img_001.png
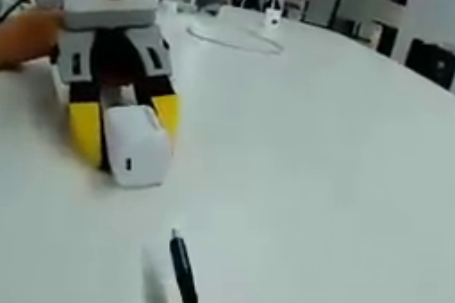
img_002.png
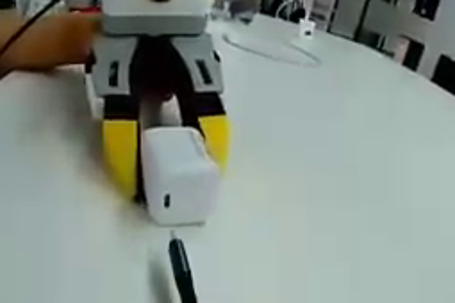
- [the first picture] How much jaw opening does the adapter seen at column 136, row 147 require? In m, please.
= 0.04
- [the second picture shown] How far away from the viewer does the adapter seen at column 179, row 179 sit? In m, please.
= 0.19
